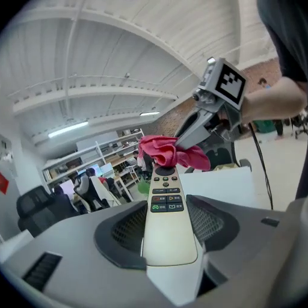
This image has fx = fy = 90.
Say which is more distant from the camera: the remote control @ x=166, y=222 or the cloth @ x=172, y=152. the cloth
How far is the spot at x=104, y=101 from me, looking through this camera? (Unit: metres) roughly 2.388 m
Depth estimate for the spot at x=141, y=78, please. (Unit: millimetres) roughly 2085 mm
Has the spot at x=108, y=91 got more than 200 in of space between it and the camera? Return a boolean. false
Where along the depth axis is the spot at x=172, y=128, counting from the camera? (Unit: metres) roughly 4.759 m
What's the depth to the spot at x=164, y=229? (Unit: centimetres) roughly 7.6 cm
